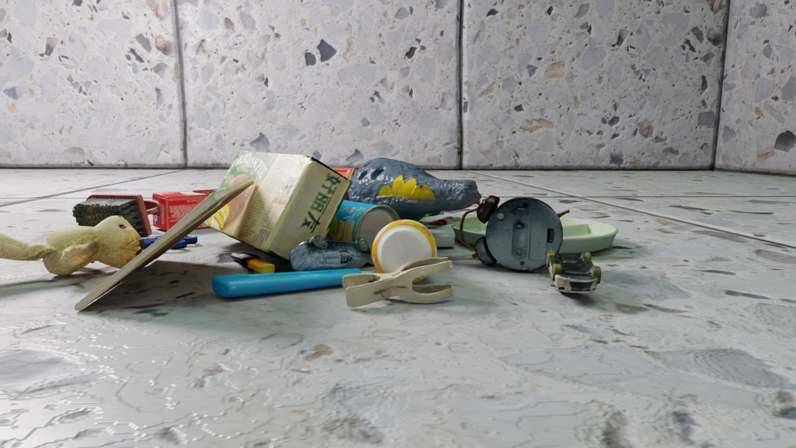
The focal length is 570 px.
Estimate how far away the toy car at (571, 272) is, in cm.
53.9
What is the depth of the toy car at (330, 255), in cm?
59.4
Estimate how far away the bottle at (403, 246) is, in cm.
58.5
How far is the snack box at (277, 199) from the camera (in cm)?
69.9
